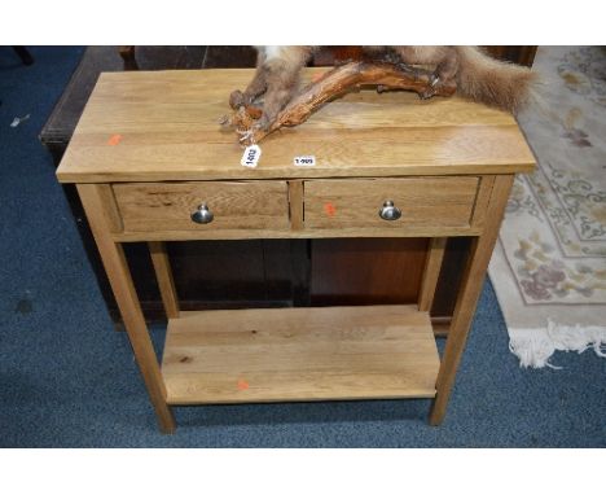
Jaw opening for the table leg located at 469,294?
0.04 meters

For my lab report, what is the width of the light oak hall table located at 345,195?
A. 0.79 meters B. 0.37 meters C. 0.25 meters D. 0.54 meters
A.

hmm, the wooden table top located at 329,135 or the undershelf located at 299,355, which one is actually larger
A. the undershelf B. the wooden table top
B.

